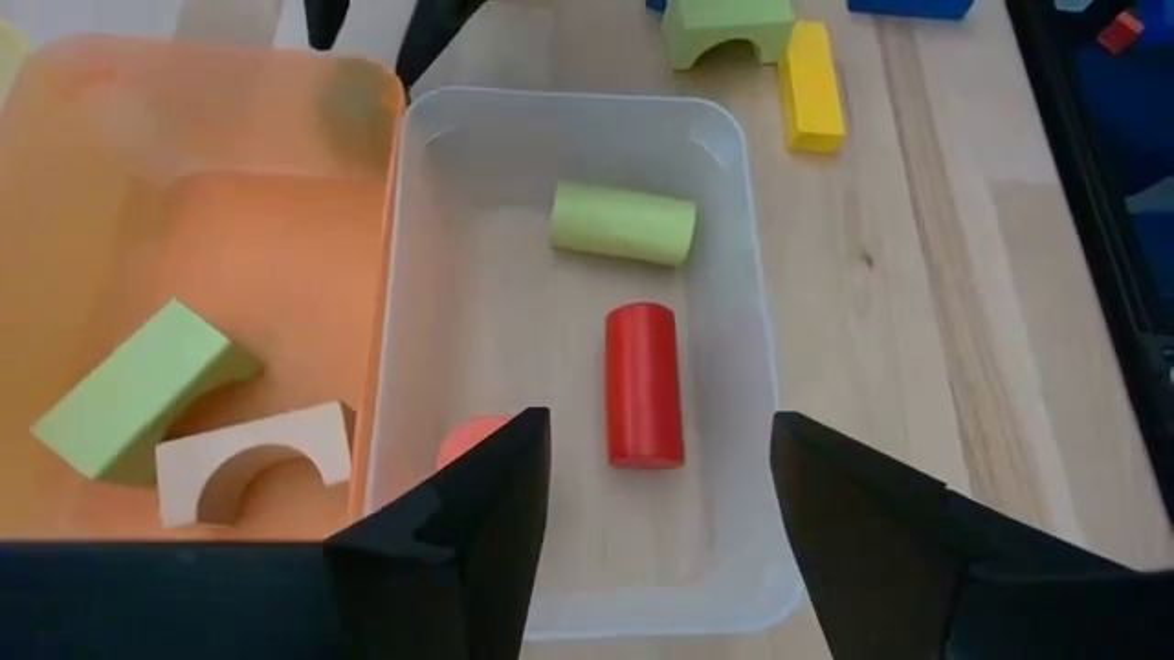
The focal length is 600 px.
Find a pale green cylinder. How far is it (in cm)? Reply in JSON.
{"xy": [624, 224], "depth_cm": 24.9}
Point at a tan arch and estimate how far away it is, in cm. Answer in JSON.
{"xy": [252, 466], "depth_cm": 21.2}
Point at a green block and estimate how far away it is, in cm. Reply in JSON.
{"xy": [132, 389], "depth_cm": 20.1}
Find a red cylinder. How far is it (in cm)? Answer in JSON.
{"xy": [642, 385], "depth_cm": 22.8}
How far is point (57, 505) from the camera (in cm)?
21.1
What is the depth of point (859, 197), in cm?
30.0
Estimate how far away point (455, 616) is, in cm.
5.8
